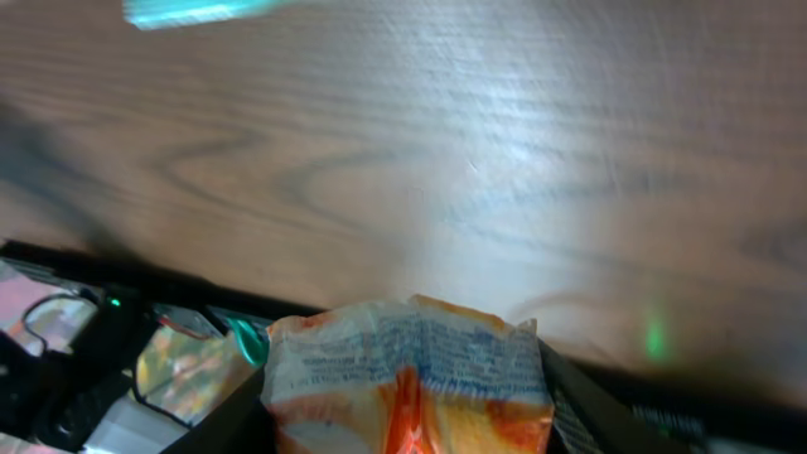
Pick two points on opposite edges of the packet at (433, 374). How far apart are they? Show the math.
Real size ≈ 5.0 cm
Opposite edges: (265, 374), (542, 374)
Size in the image = 542 − 265 = 277 px
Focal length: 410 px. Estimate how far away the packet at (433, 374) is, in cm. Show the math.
Distance from the camera = focal length × real size ÷ size in the image = 410 × 5.0 ÷ 277 = 7.4 cm
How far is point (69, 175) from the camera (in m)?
0.306
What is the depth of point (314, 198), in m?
0.243
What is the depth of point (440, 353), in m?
0.076
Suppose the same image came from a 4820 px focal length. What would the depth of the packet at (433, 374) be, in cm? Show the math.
Distance from the camera = focal length × real size ÷ size in the image = 4820 × 5.0 ÷ 277 = 87.0 cm
